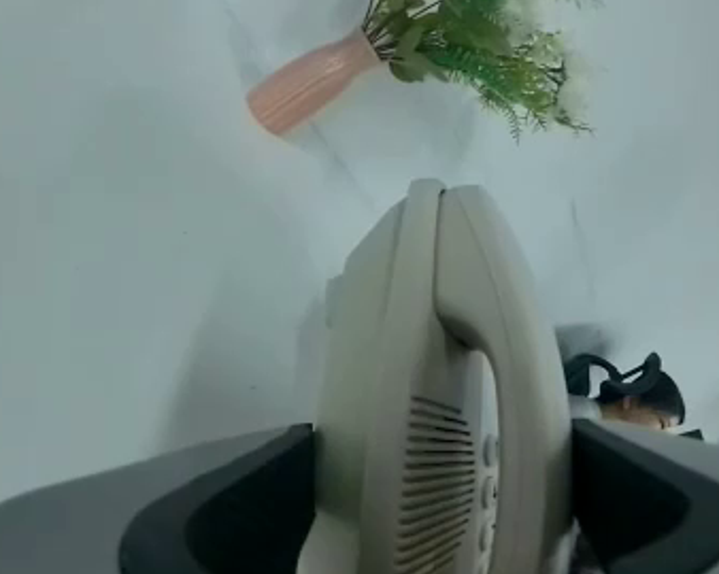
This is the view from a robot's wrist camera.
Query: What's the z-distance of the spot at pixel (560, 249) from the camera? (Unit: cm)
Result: About 54.9 centimeters.
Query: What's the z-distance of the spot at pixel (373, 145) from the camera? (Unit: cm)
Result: About 43.7 centimeters.
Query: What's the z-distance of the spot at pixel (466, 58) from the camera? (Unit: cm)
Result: About 23.4 centimeters.
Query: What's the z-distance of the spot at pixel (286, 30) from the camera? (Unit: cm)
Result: About 33.6 centimeters.
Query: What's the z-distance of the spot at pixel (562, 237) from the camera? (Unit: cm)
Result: About 52.8 centimeters.
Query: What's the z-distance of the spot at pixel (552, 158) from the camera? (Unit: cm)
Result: About 42.4 centimeters.
